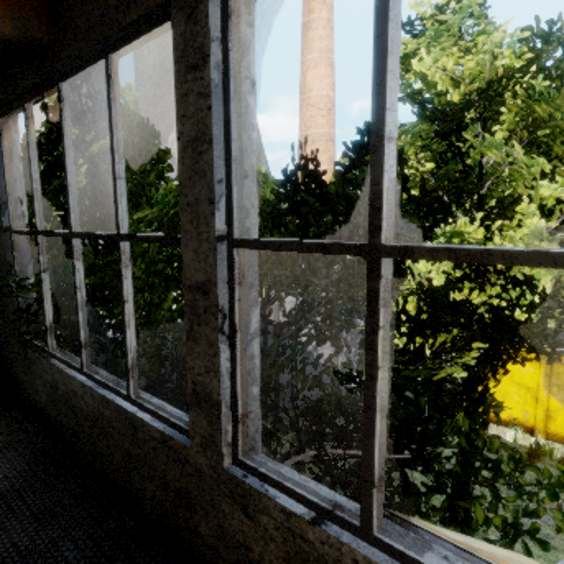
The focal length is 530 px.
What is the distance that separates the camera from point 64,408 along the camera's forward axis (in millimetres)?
4916

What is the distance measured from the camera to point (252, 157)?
2.97 meters

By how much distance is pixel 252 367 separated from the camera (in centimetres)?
312

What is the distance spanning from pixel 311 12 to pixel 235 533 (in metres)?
71.6

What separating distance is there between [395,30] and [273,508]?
2.26 metres

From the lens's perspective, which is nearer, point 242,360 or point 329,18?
point 242,360

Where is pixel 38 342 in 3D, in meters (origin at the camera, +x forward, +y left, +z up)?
(5.58, 2.78, -0.70)

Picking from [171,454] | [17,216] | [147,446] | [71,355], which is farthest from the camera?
[17,216]

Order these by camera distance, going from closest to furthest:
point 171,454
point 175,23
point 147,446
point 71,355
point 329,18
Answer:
point 175,23 < point 171,454 < point 147,446 < point 71,355 < point 329,18

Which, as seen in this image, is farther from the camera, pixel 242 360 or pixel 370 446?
pixel 242 360

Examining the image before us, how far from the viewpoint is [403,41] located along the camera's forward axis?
1060 centimetres

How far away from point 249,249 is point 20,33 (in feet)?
9.14

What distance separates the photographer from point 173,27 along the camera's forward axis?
2911 mm

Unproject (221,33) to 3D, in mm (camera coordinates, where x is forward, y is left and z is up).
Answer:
(2745, 333, 1253)

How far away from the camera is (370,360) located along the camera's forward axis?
2.29 m

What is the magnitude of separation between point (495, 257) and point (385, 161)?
554 millimetres

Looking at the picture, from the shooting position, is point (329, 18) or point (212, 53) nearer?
point (212, 53)

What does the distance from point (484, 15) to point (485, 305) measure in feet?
15.4

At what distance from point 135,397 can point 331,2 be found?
7171 centimetres

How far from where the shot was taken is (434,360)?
9.34 meters

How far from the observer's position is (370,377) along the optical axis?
2301 millimetres

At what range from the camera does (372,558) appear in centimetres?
231

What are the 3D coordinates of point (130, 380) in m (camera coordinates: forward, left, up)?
(3.95, 1.20, -0.78)
